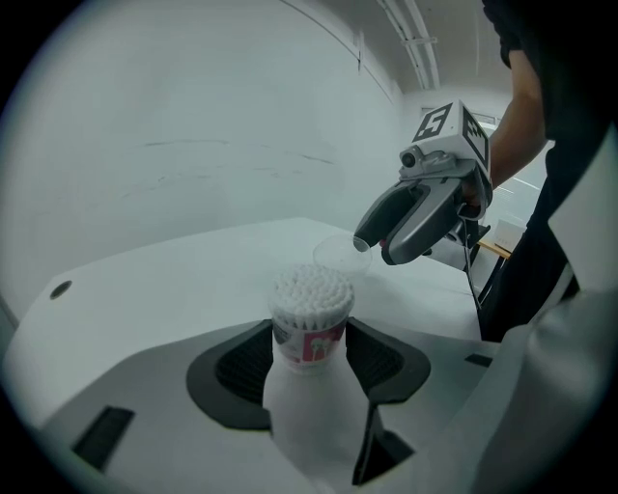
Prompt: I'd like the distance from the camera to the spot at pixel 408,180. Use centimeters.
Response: Around 15.3 cm.

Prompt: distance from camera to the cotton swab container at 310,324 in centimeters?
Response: Around 6.2 cm.

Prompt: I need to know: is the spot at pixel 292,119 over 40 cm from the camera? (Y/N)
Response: Y.

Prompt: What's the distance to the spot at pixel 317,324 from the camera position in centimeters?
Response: Around 6.3 cm.

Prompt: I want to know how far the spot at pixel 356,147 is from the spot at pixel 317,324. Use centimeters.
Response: Around 134.5 cm.

